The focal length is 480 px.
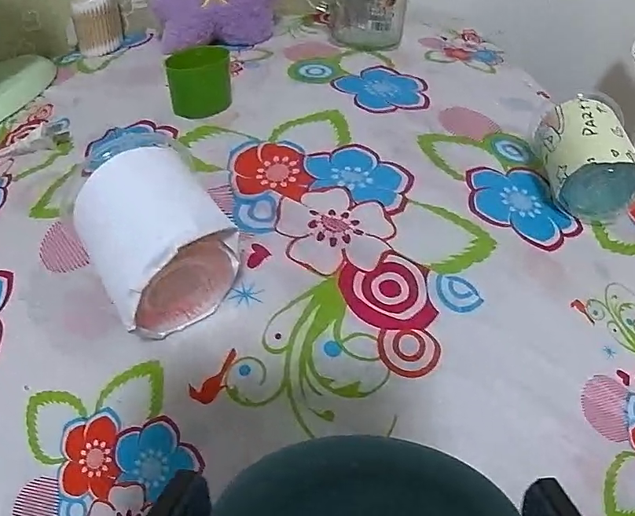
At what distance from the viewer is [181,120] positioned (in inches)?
14.59

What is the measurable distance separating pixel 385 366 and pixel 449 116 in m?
0.246

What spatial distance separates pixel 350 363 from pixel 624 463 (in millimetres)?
141

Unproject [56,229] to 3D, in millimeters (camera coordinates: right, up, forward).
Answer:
(-171, 25, 286)

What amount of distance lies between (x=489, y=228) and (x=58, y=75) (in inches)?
19.16

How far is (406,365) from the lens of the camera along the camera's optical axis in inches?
8.50

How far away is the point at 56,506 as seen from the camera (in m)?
0.167

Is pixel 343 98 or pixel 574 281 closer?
pixel 574 281

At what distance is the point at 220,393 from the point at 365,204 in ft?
0.481

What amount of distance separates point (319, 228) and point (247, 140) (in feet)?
0.361

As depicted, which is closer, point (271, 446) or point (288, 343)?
point (271, 446)

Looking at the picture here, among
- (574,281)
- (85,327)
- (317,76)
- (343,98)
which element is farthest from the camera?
(317,76)

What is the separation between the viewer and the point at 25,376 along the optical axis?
0.696ft

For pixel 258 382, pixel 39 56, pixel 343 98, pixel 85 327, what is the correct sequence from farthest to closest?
pixel 39 56 > pixel 343 98 > pixel 85 327 > pixel 258 382

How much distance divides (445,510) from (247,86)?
0.398 metres

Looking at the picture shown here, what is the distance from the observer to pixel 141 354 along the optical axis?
0.221 m

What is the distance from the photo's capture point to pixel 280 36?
50.0 cm

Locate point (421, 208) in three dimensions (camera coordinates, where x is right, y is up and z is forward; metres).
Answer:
(0.063, 0.031, 0.290)

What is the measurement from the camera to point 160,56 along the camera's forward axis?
47.5cm

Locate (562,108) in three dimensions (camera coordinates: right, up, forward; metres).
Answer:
(0.162, 0.109, 0.291)

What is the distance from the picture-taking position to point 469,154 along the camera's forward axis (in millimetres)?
339

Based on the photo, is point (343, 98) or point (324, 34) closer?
point (343, 98)

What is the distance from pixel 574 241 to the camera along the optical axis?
28.0 cm
